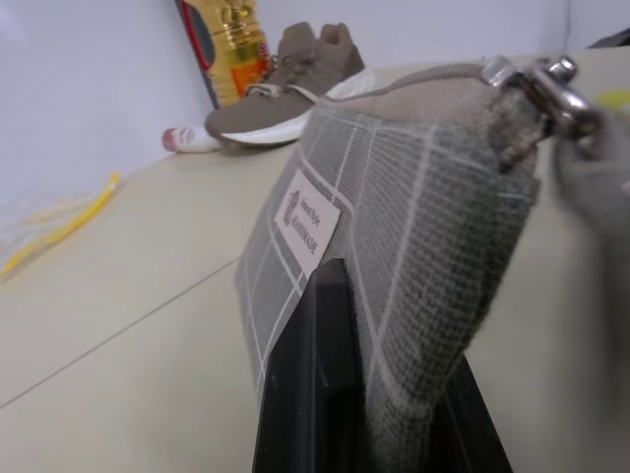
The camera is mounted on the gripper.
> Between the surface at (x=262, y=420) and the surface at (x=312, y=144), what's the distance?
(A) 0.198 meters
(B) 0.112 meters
B
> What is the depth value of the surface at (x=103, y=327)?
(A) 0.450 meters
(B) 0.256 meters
B
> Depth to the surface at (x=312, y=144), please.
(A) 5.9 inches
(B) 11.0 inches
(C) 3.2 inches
A
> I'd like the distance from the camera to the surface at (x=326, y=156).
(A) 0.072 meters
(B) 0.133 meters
B
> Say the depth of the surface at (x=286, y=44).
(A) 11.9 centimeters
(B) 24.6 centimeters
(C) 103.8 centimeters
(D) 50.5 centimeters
D
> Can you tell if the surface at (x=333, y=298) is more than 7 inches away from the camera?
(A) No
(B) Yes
A
